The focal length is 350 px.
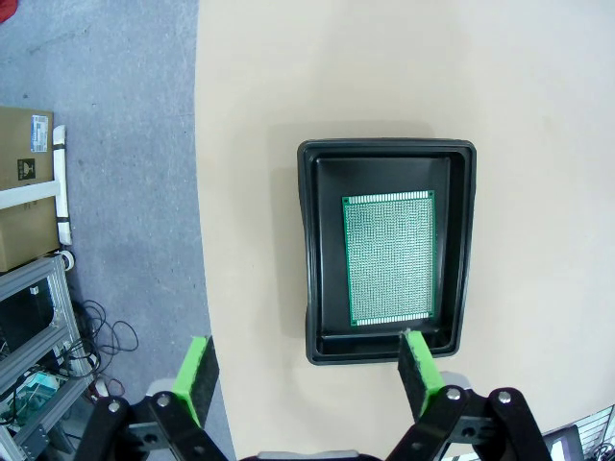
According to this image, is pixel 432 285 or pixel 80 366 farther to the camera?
pixel 80 366

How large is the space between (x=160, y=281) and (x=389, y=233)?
1144 mm

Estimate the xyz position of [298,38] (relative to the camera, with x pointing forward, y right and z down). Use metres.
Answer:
(0.257, -0.008, -0.164)

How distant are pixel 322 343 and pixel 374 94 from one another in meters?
0.222

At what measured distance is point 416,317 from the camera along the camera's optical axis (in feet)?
1.012

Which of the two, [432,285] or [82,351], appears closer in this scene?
[432,285]

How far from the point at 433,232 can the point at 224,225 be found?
183mm

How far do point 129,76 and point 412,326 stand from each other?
4.081ft

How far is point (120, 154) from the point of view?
1116 millimetres

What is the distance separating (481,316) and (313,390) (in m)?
0.187

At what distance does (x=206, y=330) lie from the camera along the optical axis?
1272 mm

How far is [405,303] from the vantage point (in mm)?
306

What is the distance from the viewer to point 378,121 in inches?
10.73

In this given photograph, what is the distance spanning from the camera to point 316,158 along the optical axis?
0.866ft

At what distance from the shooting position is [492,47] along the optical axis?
25.3 cm

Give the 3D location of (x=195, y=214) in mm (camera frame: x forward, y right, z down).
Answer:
(1165, -393, -71)

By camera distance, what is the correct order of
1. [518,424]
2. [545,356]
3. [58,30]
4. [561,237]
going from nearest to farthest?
[518,424] < [561,237] < [545,356] < [58,30]

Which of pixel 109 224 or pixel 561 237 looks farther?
pixel 109 224

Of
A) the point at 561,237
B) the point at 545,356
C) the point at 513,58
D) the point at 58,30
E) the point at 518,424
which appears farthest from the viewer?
the point at 58,30

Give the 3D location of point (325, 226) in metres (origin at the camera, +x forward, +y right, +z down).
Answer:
(0.290, 0.014, -0.007)

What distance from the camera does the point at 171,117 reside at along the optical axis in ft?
3.568

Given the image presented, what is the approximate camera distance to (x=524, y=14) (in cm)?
24.2

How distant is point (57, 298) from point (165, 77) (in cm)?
94.4
